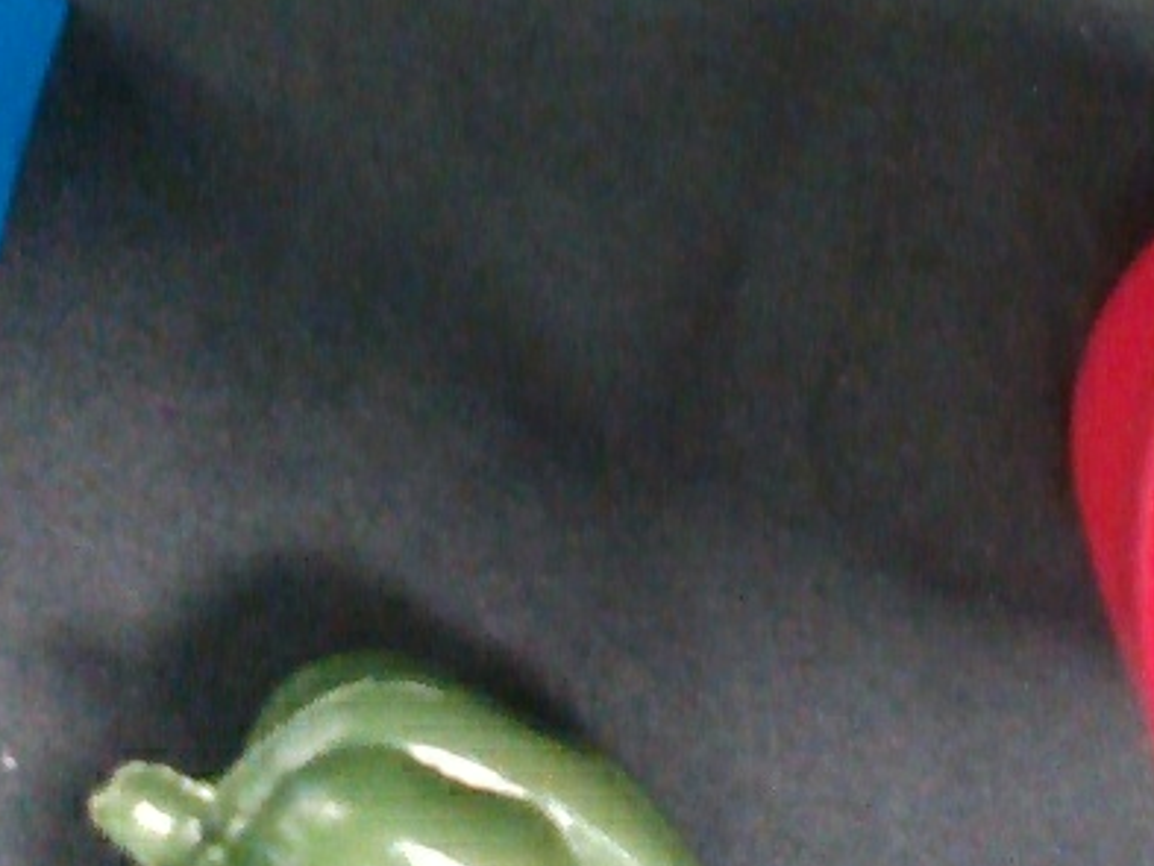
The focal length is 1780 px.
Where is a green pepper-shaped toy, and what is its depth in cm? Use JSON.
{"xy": [389, 794], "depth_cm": 15.8}
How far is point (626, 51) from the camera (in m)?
0.194
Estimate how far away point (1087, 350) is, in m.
0.187
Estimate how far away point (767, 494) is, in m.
0.193
